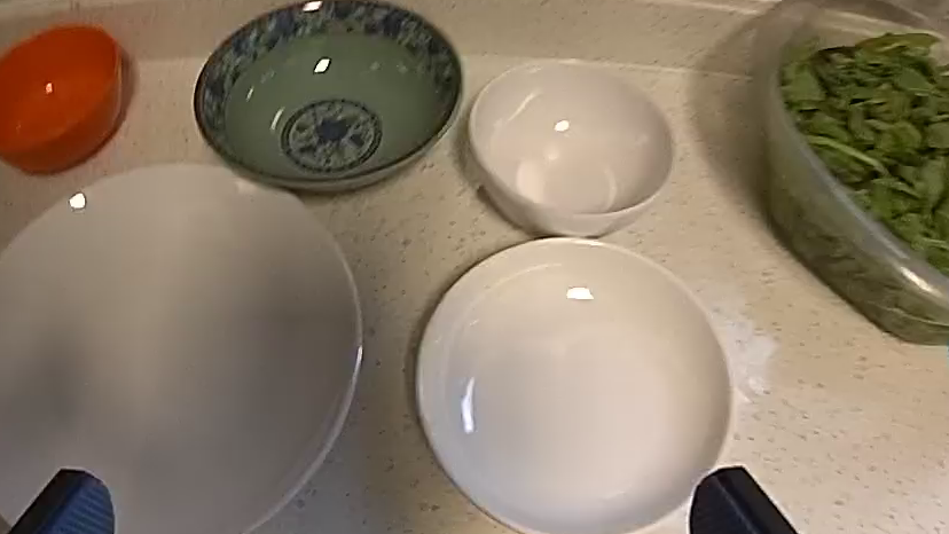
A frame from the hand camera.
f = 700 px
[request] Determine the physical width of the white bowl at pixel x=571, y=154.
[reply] Best guess: 116 millimeters.
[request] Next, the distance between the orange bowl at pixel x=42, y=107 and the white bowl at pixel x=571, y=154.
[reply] Looks like 354 millimeters.
